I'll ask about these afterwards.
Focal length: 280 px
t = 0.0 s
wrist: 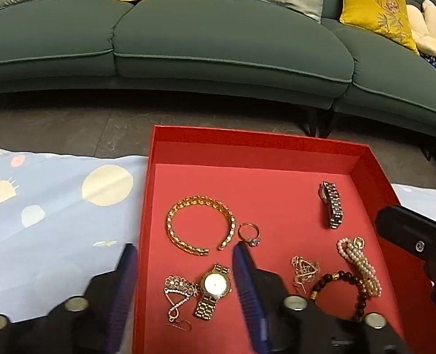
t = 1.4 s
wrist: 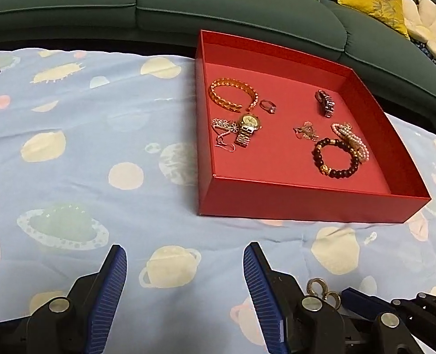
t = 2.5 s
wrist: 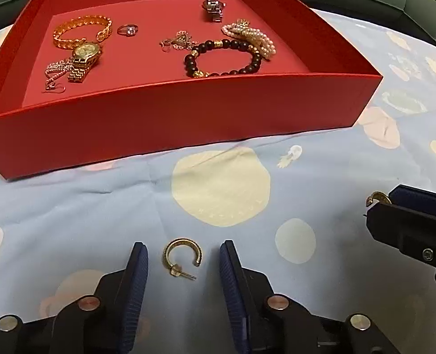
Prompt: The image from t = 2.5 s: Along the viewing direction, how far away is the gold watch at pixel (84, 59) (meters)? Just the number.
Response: 0.178

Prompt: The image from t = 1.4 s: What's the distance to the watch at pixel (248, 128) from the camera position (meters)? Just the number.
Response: 0.274

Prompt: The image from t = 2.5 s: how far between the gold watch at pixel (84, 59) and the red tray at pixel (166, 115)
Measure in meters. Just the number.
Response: 0.107

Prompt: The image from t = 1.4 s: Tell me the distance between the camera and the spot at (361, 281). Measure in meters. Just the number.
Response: 0.212

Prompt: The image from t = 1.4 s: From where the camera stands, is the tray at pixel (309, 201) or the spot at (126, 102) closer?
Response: tray at pixel (309, 201)

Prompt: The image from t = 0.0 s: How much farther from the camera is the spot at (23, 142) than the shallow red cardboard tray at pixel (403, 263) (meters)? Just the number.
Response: 0.575

